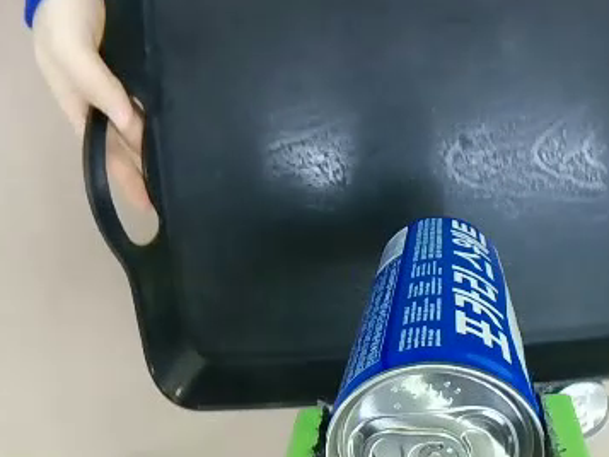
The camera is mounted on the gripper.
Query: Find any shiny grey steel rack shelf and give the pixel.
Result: Not found
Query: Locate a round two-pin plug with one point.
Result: Not found
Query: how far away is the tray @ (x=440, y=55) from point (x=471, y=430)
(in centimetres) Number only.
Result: 25.8
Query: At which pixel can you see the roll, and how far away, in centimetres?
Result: Not in view
